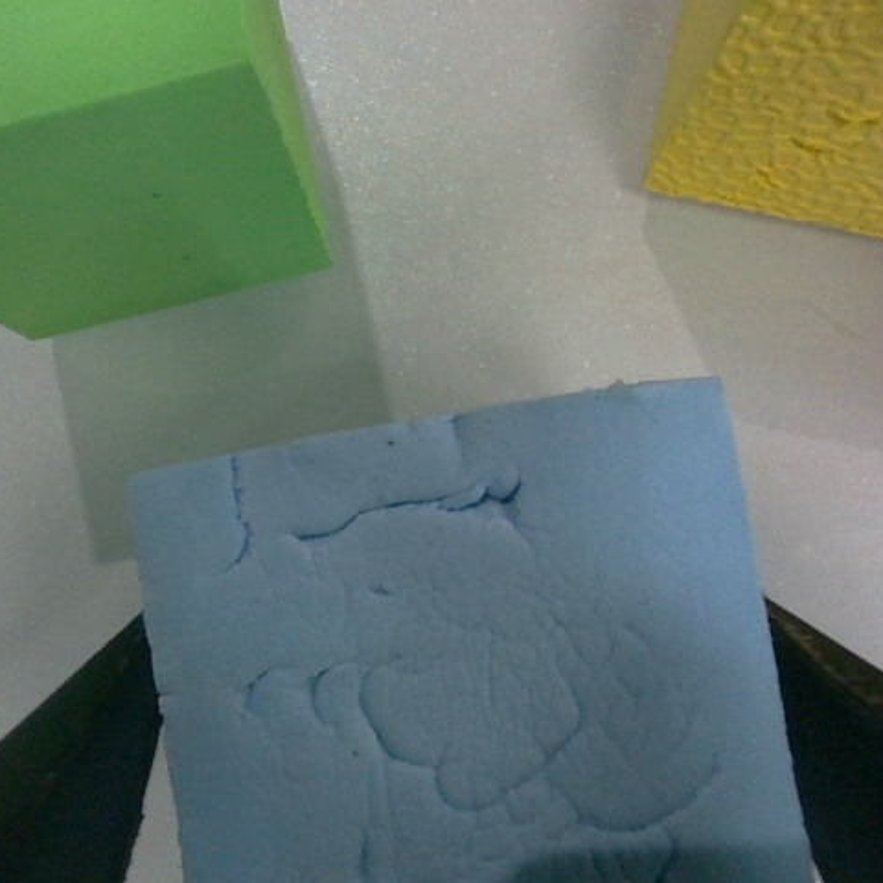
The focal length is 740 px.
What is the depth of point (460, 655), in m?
0.071
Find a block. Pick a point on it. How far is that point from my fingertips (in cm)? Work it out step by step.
Where the fingertips would meet: at (417, 615), depth ~ 10.0 cm
Block: at (462, 648), depth ~ 7.1 cm
Forward = object depth - fingertip depth = 7.1 - 10.0 = -2.9 cm
Right of the fingertips ~ 0.2 cm
Down from the fingertips ~ -0.3 cm
Total distance = sqrt(forward**2 + right**2 + down**2) = sqrt((-2.9)**2 + 0.2**2 + (-0.3)**2) = 2.9 cm
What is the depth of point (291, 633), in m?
0.072
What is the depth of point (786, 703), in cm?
8.6
